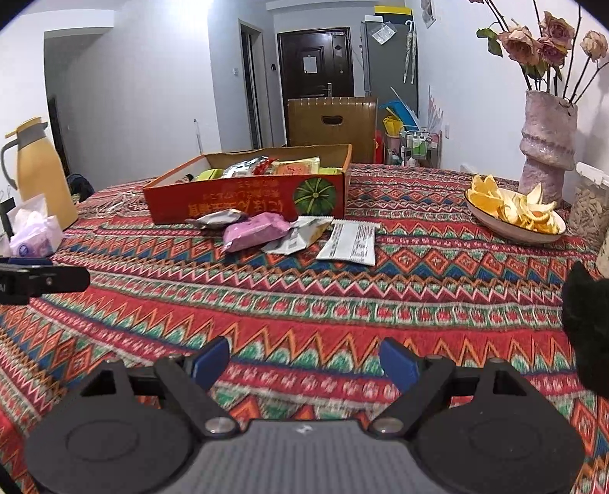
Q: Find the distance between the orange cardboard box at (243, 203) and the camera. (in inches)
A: 15.4 in.
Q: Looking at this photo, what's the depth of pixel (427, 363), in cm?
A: 8.9 cm.
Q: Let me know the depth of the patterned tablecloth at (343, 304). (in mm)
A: 243 mm.
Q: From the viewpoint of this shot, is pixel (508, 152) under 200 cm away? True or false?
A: True.
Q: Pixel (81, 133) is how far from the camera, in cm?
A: 285.0 cm.
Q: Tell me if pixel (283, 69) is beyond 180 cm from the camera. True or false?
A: True.
